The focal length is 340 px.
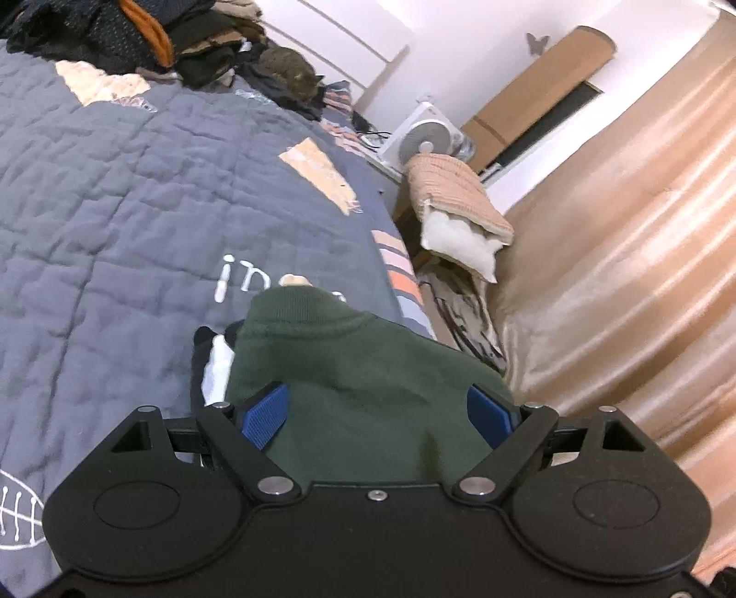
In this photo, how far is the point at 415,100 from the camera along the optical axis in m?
1.455

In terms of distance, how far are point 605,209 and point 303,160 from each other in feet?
3.164

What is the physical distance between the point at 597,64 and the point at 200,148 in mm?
1703

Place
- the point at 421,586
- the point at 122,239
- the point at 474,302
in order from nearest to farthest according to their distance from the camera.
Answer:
the point at 421,586 < the point at 122,239 < the point at 474,302

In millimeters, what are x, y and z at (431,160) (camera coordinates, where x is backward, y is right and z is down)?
(-1270, 214, -568)

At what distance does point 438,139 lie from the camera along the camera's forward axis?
1.345 m

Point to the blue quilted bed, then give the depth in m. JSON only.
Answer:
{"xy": [115, 193], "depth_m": 0.275}

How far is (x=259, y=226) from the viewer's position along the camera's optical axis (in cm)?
42.3

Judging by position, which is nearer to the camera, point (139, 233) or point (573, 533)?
point (573, 533)

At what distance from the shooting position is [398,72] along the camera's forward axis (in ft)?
4.358

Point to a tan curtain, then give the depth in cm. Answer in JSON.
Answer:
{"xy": [620, 253], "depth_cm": 86.2}

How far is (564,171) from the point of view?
1125 millimetres

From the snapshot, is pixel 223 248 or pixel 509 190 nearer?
pixel 223 248

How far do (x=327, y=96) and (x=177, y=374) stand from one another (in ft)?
4.195

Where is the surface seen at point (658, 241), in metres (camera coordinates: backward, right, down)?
(-0.768, 0.848, -0.187)

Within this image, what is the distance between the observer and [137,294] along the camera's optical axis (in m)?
0.242

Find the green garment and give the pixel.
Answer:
(368, 382)

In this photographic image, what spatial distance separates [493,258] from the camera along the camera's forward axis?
1186 mm

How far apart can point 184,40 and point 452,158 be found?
1.102 meters

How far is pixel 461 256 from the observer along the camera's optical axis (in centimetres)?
112.3
